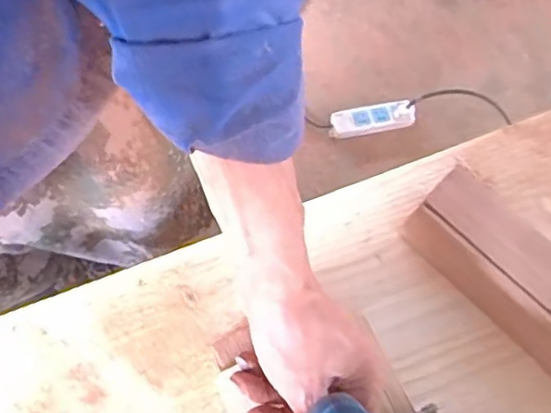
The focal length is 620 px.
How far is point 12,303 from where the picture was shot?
0.599 metres

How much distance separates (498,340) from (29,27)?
42.3 cm

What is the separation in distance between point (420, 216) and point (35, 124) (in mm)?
292

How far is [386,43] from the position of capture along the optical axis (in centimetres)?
139.4

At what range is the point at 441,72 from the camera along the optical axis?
1.389 metres

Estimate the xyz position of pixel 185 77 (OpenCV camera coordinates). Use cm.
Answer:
(-4.4, -6.2, 29.1)

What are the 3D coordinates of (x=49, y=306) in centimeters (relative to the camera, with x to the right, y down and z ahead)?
(-18.5, 8.2, 49.4)

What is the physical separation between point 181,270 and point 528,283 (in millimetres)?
261

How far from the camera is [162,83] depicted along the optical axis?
0.969ft

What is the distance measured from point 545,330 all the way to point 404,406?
0.125 metres

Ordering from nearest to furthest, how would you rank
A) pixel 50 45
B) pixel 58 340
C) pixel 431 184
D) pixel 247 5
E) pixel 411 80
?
pixel 247 5, pixel 50 45, pixel 58 340, pixel 431 184, pixel 411 80

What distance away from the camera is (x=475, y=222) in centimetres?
46.9

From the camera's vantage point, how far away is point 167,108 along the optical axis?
0.301 meters

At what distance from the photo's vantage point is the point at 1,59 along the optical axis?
0.311 meters

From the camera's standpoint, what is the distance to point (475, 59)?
1.477 meters

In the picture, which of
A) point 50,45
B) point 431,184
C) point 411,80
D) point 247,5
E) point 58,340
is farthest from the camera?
point 411,80

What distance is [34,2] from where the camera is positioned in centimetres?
31.7

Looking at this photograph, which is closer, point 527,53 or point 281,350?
point 281,350

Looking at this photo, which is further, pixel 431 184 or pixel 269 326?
pixel 431 184

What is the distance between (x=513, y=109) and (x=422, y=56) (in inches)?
9.32

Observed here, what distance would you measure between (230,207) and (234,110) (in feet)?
0.210

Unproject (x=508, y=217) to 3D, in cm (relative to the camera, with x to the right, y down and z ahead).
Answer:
(17.0, 0.7, 47.3)
